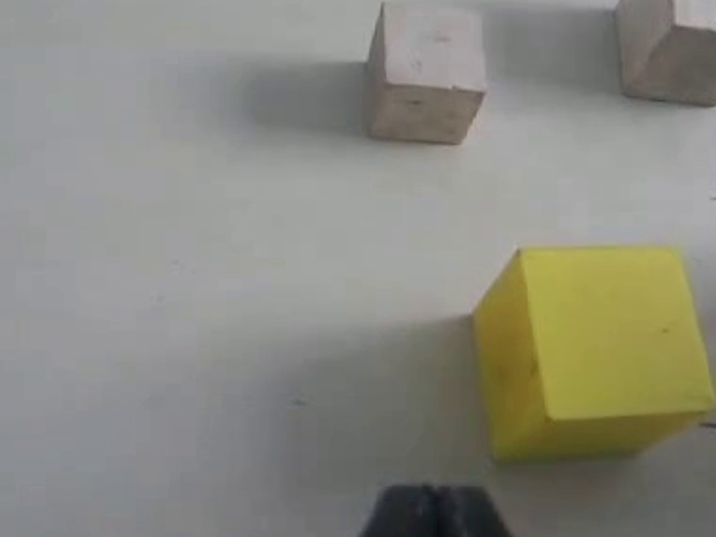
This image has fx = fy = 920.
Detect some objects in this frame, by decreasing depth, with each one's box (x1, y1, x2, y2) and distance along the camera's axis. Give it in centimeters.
- wooden block: [367, 4, 486, 143]; 35.5 cm
- yellow cube: [473, 247, 716, 460]; 29.9 cm

